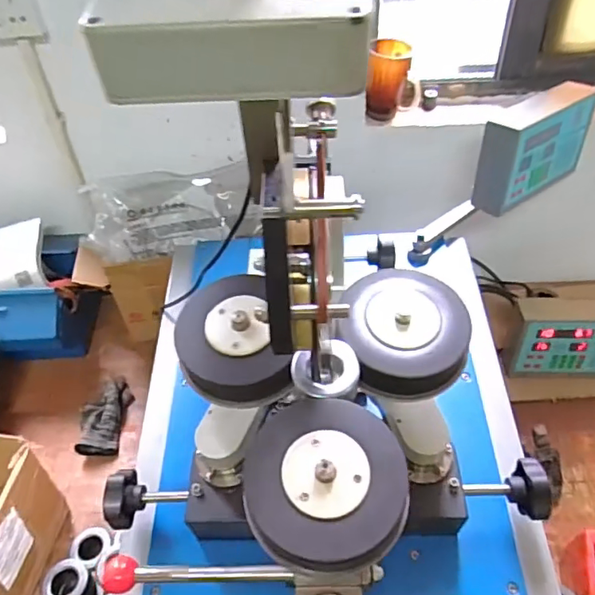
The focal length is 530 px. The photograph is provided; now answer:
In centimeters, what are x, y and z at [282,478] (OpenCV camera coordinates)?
(-1.2, 14.7, 43.2)

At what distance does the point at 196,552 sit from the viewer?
1.986ft

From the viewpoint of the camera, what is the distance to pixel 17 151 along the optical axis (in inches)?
39.05

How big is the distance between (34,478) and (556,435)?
2.716ft

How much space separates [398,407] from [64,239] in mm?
767

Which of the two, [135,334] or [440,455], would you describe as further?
[135,334]

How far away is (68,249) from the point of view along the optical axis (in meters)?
1.03

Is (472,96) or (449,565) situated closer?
(449,565)

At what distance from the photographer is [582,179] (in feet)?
3.49

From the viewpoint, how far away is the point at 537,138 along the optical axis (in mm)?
807

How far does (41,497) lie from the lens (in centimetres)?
76.7

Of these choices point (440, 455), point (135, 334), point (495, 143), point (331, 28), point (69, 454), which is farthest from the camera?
point (135, 334)

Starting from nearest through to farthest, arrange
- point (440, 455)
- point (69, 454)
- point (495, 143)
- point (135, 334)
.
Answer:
point (440, 455)
point (495, 143)
point (69, 454)
point (135, 334)

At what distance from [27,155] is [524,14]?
2.985 ft

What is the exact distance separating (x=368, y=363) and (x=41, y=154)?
786 millimetres

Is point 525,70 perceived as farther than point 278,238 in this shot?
Yes

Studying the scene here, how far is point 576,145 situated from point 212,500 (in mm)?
790

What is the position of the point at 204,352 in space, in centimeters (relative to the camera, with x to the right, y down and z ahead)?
(-9.1, 5.4, 51.8)

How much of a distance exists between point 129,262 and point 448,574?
27.29 inches

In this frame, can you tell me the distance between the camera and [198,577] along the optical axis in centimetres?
59.4

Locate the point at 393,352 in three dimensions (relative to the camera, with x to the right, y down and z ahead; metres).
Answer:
(0.092, 0.052, 0.507)

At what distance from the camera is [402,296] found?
1.788 ft

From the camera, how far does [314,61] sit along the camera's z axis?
21.1 cm
